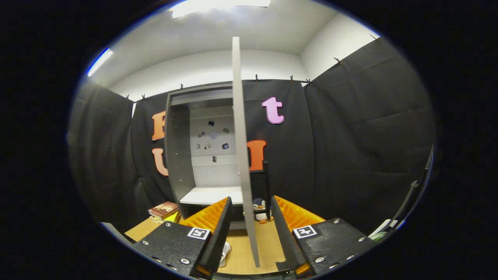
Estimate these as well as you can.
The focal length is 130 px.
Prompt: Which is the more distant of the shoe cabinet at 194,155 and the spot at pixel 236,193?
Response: shoe cabinet at 194,155

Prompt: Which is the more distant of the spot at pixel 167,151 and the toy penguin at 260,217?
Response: toy penguin at 260,217

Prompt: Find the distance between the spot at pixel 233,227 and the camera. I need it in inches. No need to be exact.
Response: 20

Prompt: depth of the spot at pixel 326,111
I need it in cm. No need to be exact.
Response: 98

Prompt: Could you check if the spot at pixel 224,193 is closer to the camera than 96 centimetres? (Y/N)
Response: Y

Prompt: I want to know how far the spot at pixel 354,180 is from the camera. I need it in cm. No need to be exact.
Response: 72

